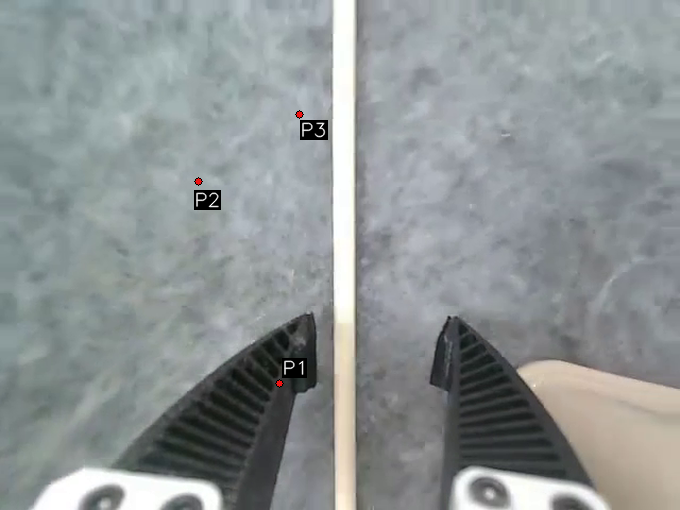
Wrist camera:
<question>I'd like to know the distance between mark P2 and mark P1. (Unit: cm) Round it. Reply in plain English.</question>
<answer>It comes to 6 cm.</answer>
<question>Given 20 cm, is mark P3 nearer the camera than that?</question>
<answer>yes</answer>
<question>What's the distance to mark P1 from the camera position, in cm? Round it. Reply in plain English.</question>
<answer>Its depth is about 11 cm.</answer>
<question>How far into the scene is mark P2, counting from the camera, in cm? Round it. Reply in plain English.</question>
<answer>It's about 13 cm away.</answer>
